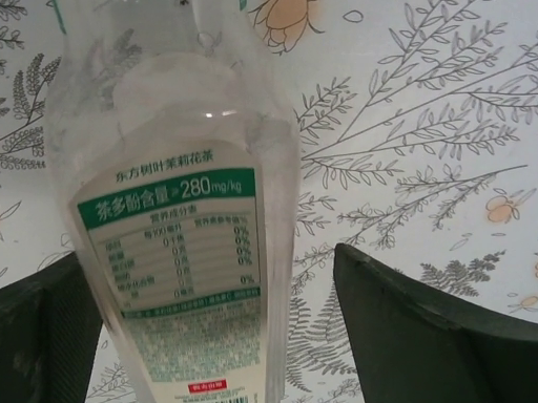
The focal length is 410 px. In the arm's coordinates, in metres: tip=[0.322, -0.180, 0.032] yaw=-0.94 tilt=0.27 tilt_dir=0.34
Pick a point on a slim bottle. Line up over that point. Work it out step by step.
Slim bottle: at (170, 260)
Spot straight below the gripper: (221, 249)
Gap right in the image ≈ -0.015 m
Gap up in the image ≈ 0.031 m, ignoring height (the point only appears below the landing spot because of the viewpoint)
Image right, in the arm's axes = (cos(yaw), sin(yaw)) = (cos(-0.94), sin(-0.94)) = (0.590, -0.808)
Image up, in the arm's axes = (-sin(yaw), cos(yaw)) = (0.808, 0.590)
Move = gap right × image right + gap up × image up = -0.015 × (0.590, -0.808) + 0.031 × (0.808, 0.590) = (0.016, 0.030) m
Goal = tip + move = (0.322, -0.180) + (0.016, 0.030) = (0.338, -0.150) m
Length of the move = √(0.016² + 0.030²) = 0.034 m
Already lined up (within 0.02 m)? 0.034 ≥ 0.02, so no
